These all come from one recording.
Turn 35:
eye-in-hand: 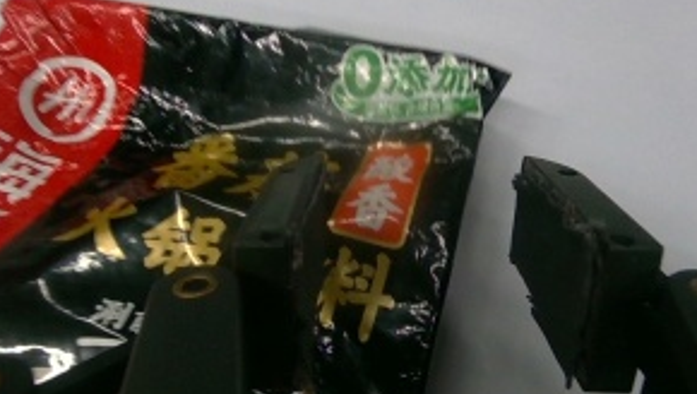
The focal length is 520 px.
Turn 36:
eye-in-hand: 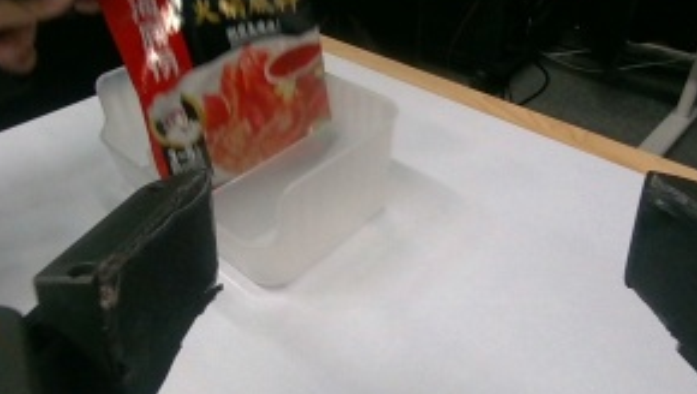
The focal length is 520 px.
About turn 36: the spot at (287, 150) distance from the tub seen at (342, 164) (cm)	6.5
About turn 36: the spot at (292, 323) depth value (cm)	34.6
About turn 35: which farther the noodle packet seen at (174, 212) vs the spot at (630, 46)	spot at (630, 46)
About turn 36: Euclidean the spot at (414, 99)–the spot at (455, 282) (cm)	25.4
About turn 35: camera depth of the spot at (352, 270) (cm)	11.2
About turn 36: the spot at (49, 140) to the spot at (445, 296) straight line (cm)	42.6
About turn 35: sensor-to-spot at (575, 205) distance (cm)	8.1
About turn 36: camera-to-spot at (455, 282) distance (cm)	36.4
